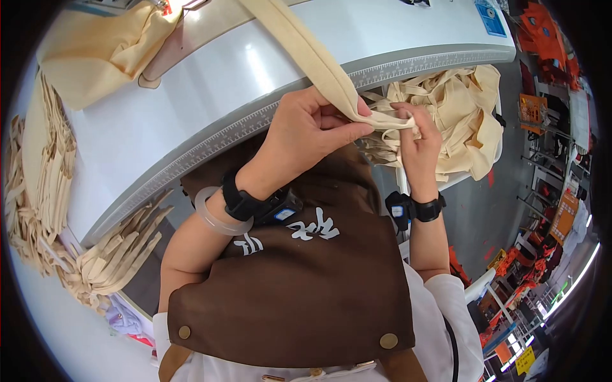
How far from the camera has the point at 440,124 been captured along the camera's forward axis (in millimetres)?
547

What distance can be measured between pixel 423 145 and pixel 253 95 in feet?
0.696

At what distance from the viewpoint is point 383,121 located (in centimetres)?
18.2

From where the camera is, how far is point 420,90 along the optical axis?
17.96 inches

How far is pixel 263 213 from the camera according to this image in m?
0.225

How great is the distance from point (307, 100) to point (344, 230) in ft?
0.465

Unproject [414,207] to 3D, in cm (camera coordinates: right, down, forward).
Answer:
(17.4, 3.1, 27.7)

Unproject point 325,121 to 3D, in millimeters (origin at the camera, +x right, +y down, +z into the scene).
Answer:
(22, -73, 206)

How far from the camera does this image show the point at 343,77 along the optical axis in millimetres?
139

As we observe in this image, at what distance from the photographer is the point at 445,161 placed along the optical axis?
1.838 feet

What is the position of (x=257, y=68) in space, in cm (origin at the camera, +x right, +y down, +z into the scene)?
(-5.2, -12.8, 17.9)

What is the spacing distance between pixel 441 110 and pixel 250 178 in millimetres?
679

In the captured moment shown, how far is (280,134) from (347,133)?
0.061 m

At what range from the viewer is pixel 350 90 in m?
0.147

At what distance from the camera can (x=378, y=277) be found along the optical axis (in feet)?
0.507

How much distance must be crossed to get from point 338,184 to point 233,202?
0.210 metres

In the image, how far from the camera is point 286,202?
22.1 cm
